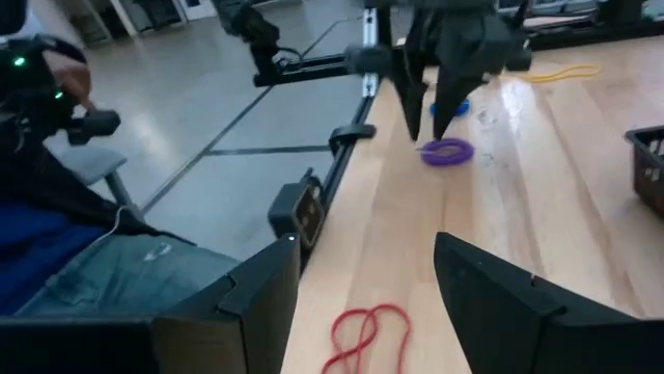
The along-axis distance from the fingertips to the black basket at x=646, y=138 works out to 6 inches.
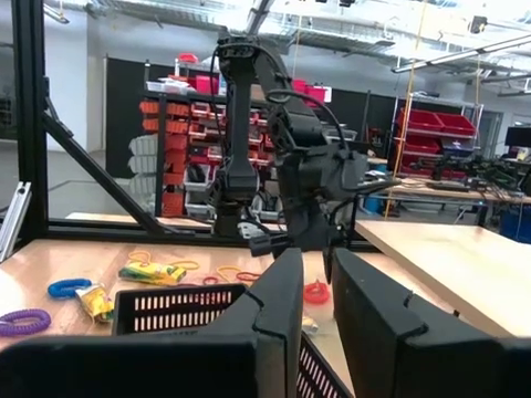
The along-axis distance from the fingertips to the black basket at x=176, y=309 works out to 10 inches.
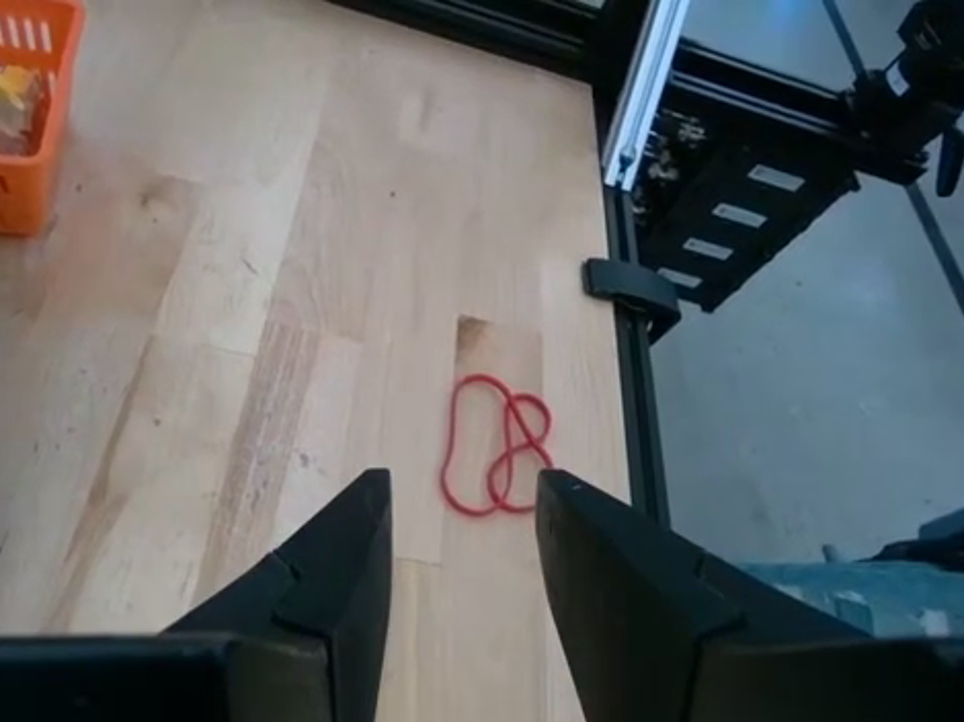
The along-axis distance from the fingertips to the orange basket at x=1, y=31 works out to 10 inches.
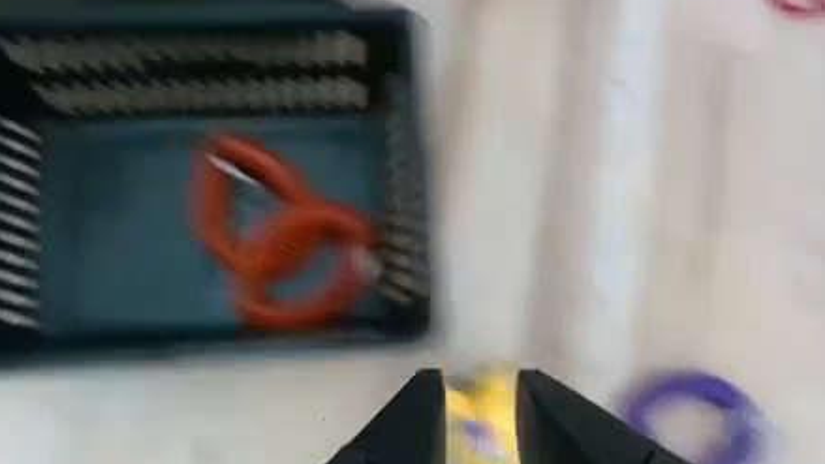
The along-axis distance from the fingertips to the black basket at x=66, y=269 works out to 5 inches.
